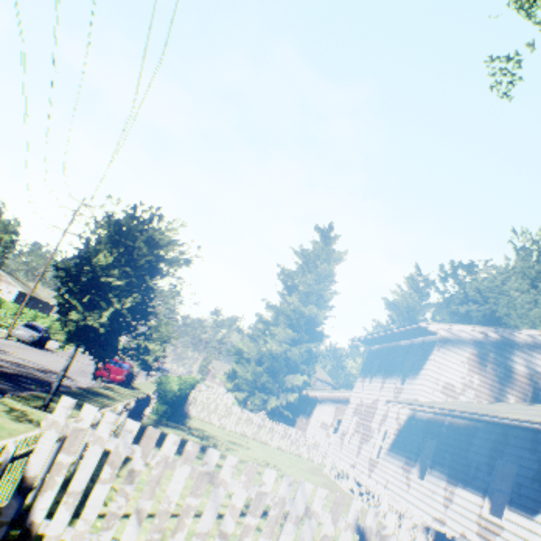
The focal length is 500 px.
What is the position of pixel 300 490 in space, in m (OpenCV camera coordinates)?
(0.47, 3.25, 7.18)

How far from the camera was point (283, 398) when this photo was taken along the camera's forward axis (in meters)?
47.1

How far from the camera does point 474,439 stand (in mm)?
14613

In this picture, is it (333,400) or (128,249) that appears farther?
(333,400)

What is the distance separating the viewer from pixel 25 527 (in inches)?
267

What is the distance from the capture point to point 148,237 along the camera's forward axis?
17671 mm

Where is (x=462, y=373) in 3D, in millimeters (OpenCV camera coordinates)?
(8447, 4556, 20511)

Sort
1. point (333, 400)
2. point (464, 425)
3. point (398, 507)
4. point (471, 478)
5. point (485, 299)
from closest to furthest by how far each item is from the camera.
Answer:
point (471, 478), point (464, 425), point (398, 507), point (485, 299), point (333, 400)

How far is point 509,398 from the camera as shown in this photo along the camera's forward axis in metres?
20.5

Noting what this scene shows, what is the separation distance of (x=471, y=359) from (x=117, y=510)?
1759 cm

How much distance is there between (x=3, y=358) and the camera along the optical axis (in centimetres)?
2718

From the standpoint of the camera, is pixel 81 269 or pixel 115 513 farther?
pixel 81 269

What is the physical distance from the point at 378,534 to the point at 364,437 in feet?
59.5

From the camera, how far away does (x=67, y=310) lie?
16501 millimetres

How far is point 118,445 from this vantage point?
23.2 ft

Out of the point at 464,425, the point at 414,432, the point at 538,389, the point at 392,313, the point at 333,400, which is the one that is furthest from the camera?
the point at 392,313

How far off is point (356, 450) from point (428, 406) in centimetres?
1009

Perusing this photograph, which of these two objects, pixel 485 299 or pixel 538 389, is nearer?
pixel 538 389

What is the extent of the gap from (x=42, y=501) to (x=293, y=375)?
138ft

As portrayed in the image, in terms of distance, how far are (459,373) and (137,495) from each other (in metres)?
14.5

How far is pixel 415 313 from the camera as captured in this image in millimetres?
50652

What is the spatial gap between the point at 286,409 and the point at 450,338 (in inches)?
1165

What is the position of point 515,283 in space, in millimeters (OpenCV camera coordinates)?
(19073, 1035, 36062)
